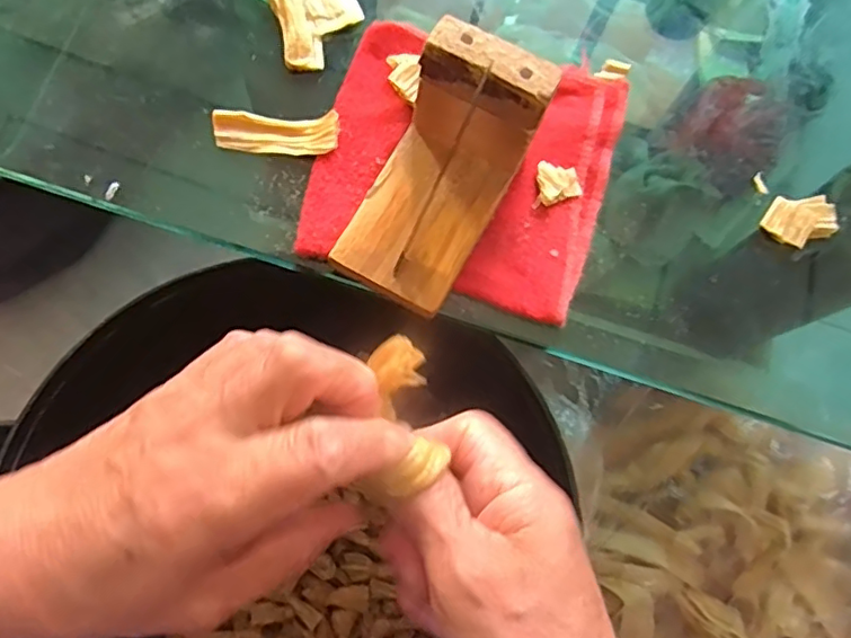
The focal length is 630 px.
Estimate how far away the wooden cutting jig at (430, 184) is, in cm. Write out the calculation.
Edge pixels: (502, 40), (385, 295)
Physical span ≈ 13.4 cm
Span in pixels = sqrt((502 - 385)^2 + (295 - 40)^2) = 281 px
Depth = focal length * physical span / span in pixels = 630 * 13.4 / 281 = 30.0 cm
